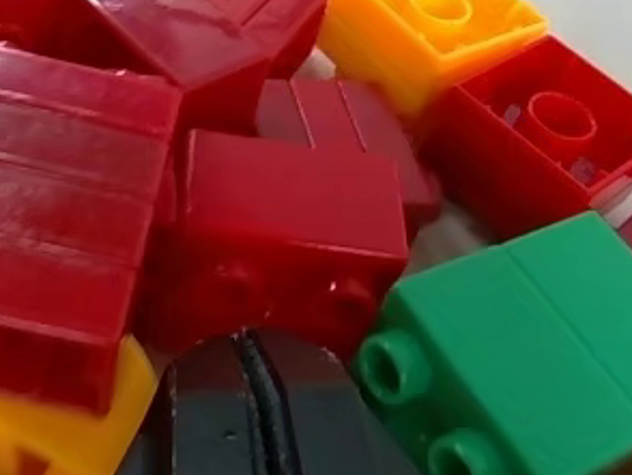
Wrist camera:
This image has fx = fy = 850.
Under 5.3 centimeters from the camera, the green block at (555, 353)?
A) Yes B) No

B

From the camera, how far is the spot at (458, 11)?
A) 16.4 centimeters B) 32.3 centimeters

A

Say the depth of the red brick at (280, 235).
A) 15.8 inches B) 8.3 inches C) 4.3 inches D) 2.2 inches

C

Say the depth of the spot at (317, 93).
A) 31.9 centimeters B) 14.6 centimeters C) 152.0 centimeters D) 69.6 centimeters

B

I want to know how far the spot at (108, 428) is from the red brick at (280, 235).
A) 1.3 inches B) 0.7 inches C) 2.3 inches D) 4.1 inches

A

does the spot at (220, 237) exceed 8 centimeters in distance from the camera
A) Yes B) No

A

